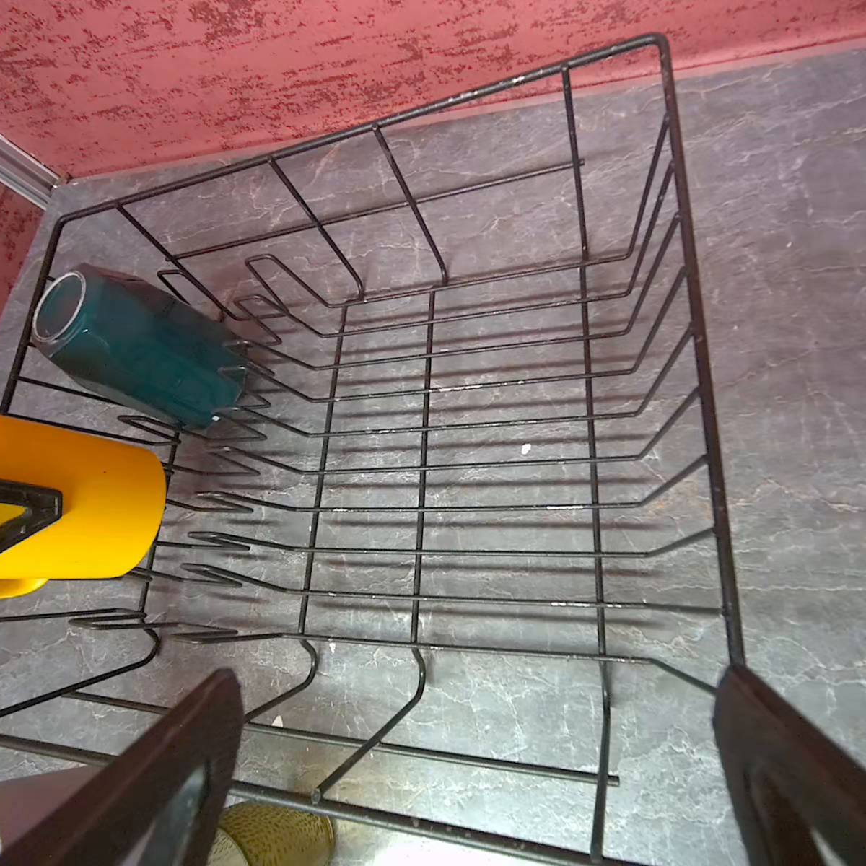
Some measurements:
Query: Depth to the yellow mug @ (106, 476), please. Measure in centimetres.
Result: 28.7
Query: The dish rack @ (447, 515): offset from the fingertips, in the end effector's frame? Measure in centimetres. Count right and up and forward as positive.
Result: [-1.8, -11.3, 20.9]
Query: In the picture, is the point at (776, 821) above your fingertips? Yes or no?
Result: No.
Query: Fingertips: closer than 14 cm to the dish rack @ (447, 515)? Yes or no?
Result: No.
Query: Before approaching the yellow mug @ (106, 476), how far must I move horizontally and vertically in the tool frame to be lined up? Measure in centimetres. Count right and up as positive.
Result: [-21.8, -6.6]
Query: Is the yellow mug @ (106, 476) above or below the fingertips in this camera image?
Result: Above.
